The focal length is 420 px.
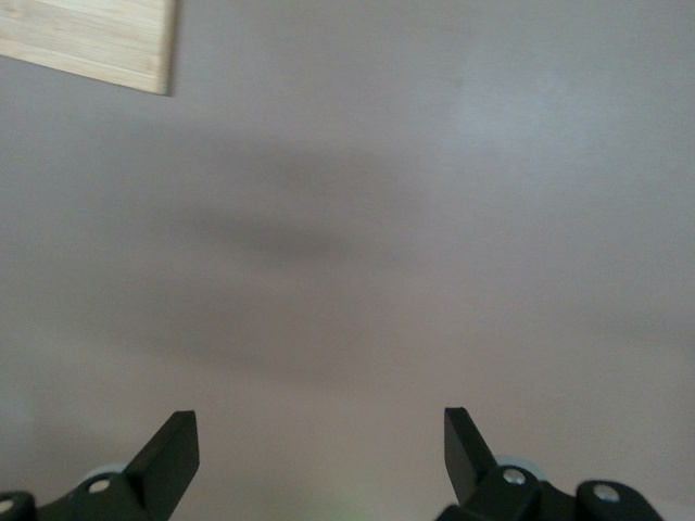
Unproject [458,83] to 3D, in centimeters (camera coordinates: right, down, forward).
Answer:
(11.6, -19.1, 44.5)

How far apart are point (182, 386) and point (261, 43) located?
1.523ft

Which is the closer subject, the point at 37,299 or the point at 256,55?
the point at 256,55

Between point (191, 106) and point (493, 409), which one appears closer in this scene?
point (191, 106)

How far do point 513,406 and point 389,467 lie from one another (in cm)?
19.6

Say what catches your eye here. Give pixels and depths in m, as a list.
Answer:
- wooden board [98,42]: 0.462 m

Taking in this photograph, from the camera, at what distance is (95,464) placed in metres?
0.662

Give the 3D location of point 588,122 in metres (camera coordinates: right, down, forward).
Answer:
(0.252, -0.148, 0.440)

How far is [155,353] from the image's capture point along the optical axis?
58.8cm

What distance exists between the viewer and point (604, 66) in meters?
0.424

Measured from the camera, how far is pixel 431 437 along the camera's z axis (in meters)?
0.577

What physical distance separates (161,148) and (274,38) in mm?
185

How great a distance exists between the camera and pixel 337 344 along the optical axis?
1.812ft

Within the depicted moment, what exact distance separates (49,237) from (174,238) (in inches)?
6.95

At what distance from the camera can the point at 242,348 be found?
0.570 m

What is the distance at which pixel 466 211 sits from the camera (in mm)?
483

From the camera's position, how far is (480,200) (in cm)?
47.7

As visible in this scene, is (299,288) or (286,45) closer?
(286,45)
